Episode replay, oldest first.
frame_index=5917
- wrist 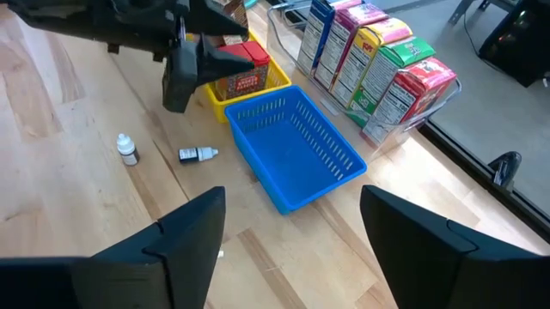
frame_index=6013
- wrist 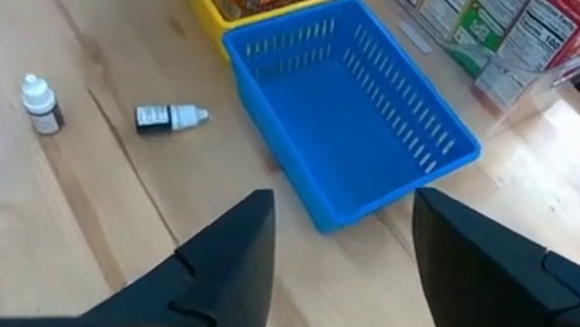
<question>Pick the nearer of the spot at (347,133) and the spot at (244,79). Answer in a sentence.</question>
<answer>The spot at (244,79) is closest.</answer>
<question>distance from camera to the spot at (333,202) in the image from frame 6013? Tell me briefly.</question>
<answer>34.5 centimetres.</answer>
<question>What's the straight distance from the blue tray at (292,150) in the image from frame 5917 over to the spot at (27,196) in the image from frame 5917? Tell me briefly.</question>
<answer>31.0 centimetres</answer>
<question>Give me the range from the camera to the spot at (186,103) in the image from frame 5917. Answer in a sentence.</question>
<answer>That's 26.0 centimetres.</answer>
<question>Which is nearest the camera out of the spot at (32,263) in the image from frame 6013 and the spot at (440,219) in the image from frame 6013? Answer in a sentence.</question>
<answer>The spot at (440,219) in the image from frame 6013 is closer.</answer>
